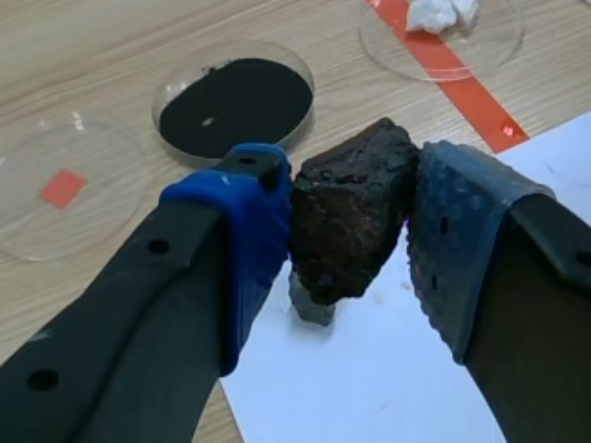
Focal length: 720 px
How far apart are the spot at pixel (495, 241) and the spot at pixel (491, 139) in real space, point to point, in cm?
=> ~24.8 cm
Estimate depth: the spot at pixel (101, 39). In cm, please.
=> 43.5 cm from the camera.
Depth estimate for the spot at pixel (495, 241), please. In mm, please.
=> The depth is 119 mm.
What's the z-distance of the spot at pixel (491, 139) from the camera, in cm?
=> It's roughly 35.6 cm from the lens.
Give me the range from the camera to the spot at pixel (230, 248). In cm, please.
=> 11.8 cm or so.
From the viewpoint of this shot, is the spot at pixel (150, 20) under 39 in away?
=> yes
